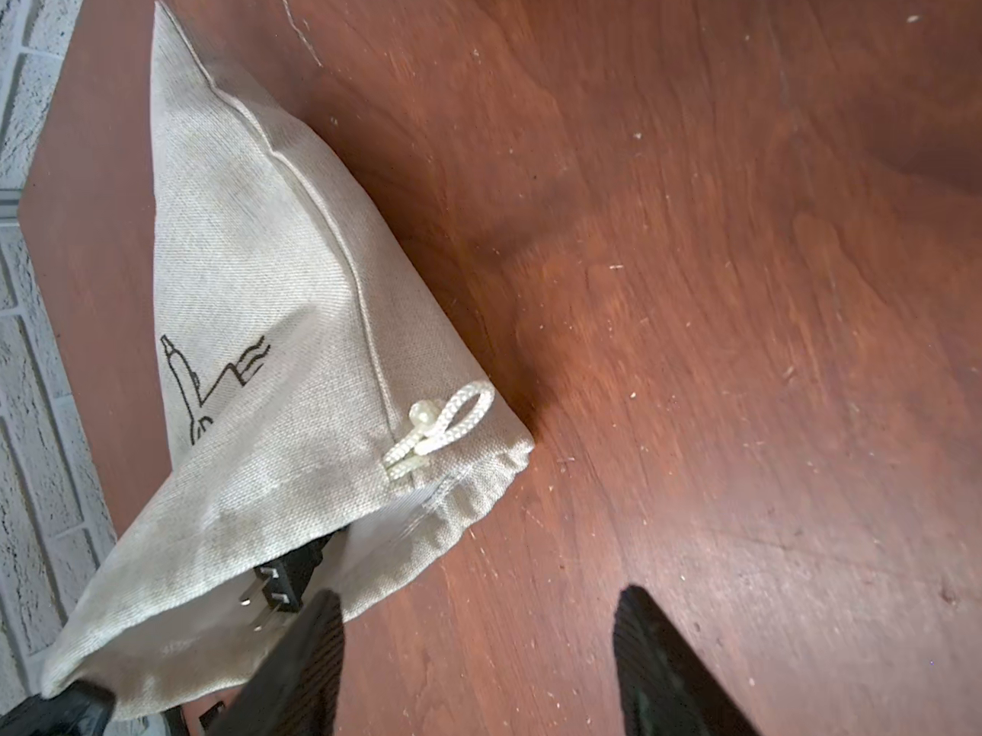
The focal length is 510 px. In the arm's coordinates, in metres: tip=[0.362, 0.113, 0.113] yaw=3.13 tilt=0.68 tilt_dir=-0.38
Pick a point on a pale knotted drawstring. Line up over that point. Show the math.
Pale knotted drawstring: pixel (433, 433)
Where the gripper would land: (669, 430)
Offset right in the picture ≈ -0.061 m
Offset up in the picture ≈ 0.001 m
Picture right, in the arm's axes = (cos(yaw), sin(yaw)) = (cos(3.13), sin(3.13)) = (-1.000, 0.012)
Picture up, in the arm's axes = (-sin(yaw), cos(yaw)) = (-0.012, -1.000)
Move = offset right × picture right + offset up × picture up = -0.061 × (-1.000, 0.012) + 0.001 × (-0.012, -1.000) = (0.061, -0.002) m
Goal = tip + move = (0.362, 0.113) + (0.061, -0.002) = (0.423, 0.111) m
Length of the move = √(0.061² + (-0.002)²) = 0.061 m
Lined up already (within 0.02 m)? 0.061 ≥ 0.02, so no
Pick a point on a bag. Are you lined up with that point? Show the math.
Bag: pixel (306, 338)
Where the gripper would land: (669, 430)
Offset right in the picture ≈ -0.122 m
Offset up in the picture ≈ 0.023 m
Picture right, in the arm's axes = (cos(yaw), sin(yaw)) = (cos(3.13), sin(3.13)) = (-1.000, 0.012)
Picture up, in the arm's axes = (-sin(yaw), cos(yaw)) = (-0.012, -1.000)
Move = offset right × picture right + offset up × picture up = -0.122 × (-1.000, 0.012) + 0.023 × (-0.012, -1.000) = (0.122, -0.024) m
Goal = tip + move = (0.362, 0.113) + (0.122, -0.024) = (0.484, 0.089) m
Length of the move = √(0.122² + (-0.024)²) = 0.124 m
Lined up (within 0.02 m)? 0.124 ≥ 0.02, so no
